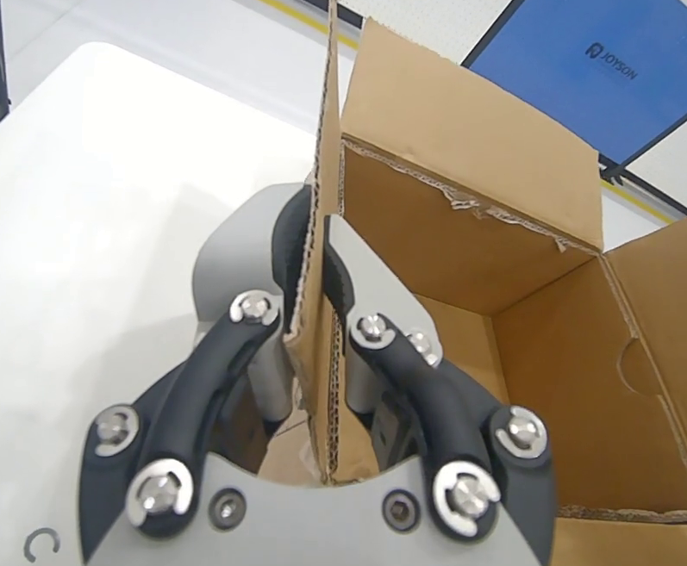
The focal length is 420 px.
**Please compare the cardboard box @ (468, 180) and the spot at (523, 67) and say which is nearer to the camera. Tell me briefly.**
Pretty sure it's the cardboard box @ (468, 180).

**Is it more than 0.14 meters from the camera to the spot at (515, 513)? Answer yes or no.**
No.

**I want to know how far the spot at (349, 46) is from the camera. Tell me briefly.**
It's about 2.146 meters away.

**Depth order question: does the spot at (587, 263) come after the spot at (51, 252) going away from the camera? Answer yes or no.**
Yes.

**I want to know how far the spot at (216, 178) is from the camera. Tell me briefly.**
About 0.431 meters.

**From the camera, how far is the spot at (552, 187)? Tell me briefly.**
The depth is 0.374 meters.

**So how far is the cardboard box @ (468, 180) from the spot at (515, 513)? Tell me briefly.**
Estimated: 0.294 meters.

